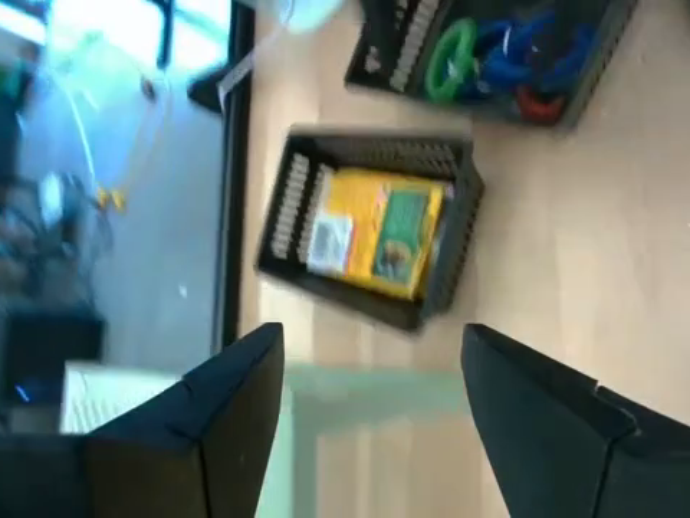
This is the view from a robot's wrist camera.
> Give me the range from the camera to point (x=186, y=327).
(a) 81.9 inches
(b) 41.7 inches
(a) 81.9 inches
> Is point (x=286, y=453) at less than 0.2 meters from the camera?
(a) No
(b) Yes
(b) Yes
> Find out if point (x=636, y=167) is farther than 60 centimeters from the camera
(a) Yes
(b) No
(b) No
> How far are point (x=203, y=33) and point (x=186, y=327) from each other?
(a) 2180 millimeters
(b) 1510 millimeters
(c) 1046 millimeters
(b) 1510 millimeters
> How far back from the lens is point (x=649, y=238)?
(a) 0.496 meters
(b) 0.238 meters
(b) 0.238 meters
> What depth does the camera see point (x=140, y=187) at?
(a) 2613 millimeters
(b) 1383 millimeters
(a) 2613 millimeters
